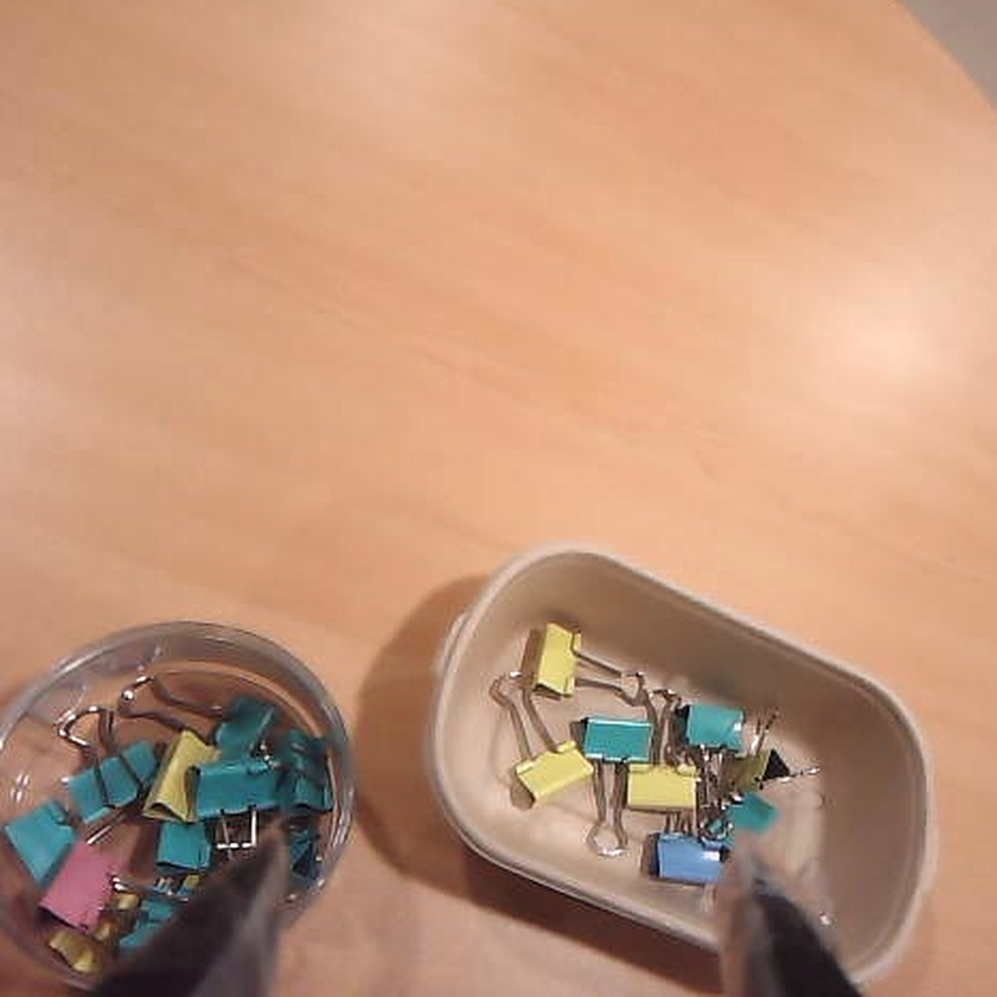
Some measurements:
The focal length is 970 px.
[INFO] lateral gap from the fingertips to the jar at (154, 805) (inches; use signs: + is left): 5.0
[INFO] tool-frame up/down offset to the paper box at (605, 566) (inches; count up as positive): -4.7
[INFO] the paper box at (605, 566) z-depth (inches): 14.0
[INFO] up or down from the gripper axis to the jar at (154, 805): down
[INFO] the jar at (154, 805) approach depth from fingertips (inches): 5.8
